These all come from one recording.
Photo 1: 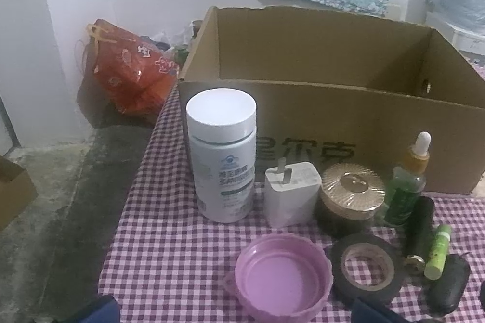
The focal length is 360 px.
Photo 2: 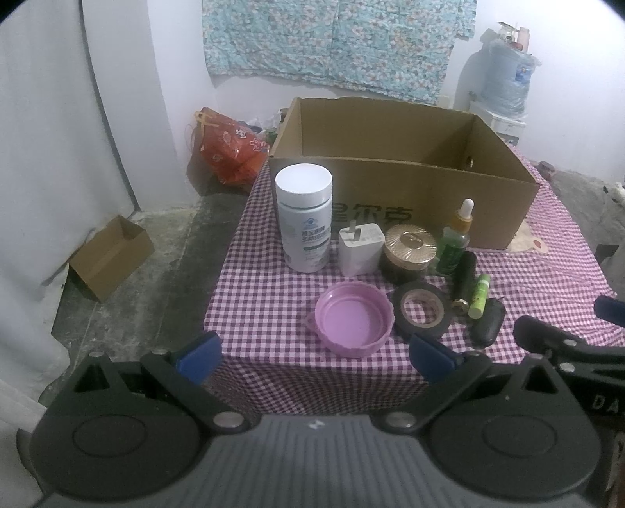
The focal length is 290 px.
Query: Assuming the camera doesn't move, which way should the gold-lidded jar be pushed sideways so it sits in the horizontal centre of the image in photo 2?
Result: left
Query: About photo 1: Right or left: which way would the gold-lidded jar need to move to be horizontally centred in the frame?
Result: left
